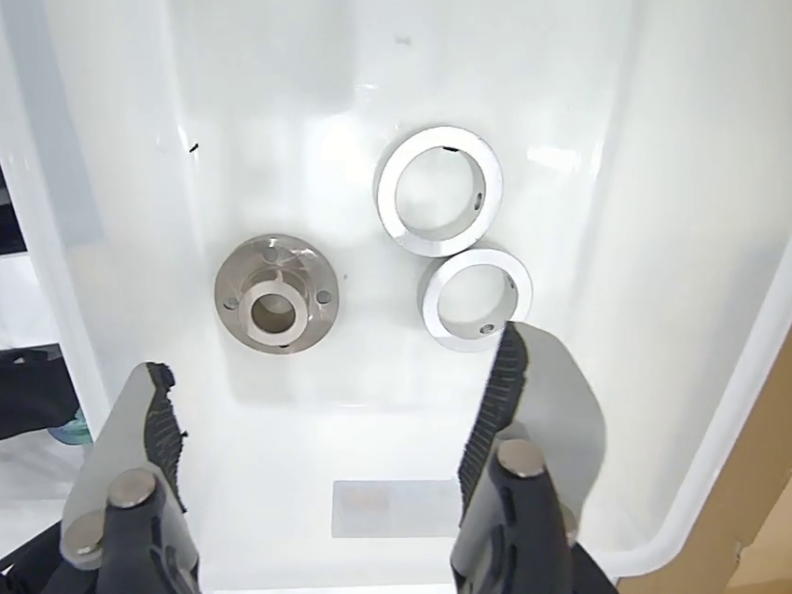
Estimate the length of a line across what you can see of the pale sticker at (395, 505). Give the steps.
Physical size ≈ 2.5 cm
Endpoints: (395, 480), (396, 537)
Apparent size = √((396 - 395)² + (537 - 480)²) = 57 px
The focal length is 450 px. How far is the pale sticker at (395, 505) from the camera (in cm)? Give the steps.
Depth = focal length × physical size / apparent size = 450 × 2.5 / 57 = 19.7 cm
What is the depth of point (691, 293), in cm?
21.3
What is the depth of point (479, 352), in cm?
22.7
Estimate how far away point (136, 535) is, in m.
0.075
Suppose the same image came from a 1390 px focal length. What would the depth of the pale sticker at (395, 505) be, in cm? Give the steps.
Depth = focal length × physical size / apparent size = 1390 × 2.5 / 57 = 61.0 cm
